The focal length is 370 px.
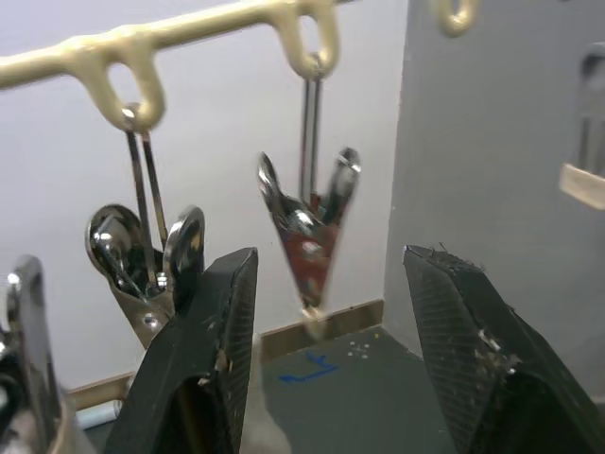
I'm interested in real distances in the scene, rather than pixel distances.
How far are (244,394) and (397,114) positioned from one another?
0.928 m

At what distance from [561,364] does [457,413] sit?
2.2cm

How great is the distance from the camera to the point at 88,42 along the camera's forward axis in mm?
110

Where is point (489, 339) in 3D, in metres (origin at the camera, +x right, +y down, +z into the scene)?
(0.032, 0.019, 0.062)

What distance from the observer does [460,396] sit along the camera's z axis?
0.070 meters

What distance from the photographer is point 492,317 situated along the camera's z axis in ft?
0.217

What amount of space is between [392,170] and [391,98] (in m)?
0.181

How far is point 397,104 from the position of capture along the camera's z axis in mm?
902

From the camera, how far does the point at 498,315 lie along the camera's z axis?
0.219 ft

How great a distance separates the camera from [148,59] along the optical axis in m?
0.120

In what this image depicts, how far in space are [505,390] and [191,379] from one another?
50mm

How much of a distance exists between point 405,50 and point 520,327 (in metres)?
0.907

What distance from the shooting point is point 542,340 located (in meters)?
0.063

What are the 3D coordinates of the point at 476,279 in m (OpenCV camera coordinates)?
(0.037, 0.011, 0.076)

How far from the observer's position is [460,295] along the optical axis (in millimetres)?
71

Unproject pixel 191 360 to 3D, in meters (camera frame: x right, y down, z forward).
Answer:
(-0.018, 0.022, 0.061)

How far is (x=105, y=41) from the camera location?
0.111 meters
